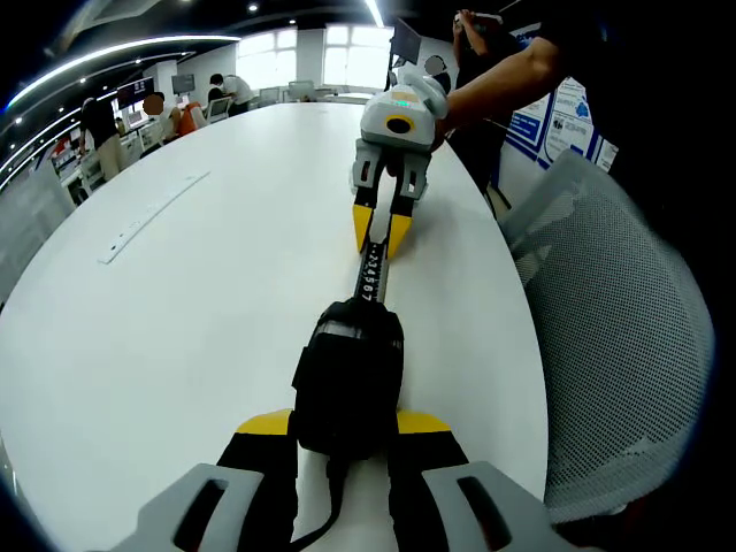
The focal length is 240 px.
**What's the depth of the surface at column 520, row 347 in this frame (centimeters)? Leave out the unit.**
20

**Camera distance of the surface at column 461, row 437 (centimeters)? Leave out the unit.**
15

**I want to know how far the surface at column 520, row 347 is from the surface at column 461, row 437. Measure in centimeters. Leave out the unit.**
11

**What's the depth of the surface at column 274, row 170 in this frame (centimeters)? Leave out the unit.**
41

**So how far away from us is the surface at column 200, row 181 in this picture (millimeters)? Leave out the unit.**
392

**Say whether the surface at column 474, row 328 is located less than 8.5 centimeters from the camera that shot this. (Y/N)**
N

